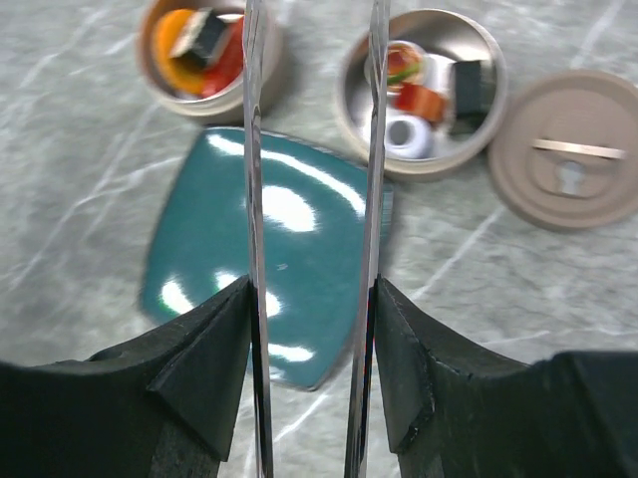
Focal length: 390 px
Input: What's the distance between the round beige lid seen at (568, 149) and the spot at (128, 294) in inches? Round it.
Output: 14 in
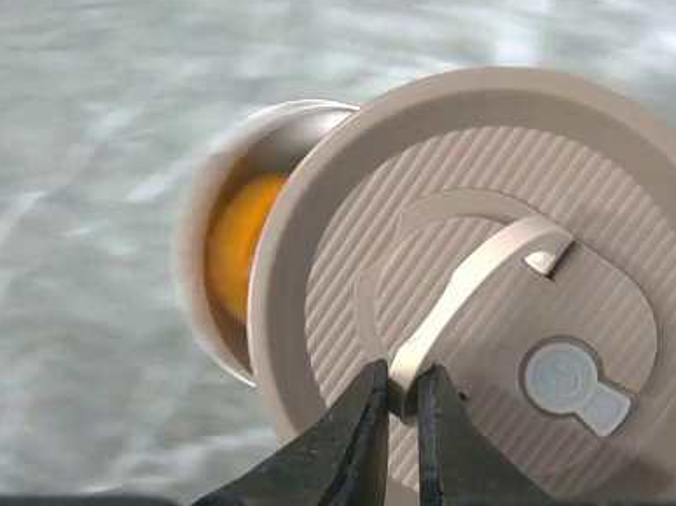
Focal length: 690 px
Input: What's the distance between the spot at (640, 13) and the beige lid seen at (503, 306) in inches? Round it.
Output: 7 in
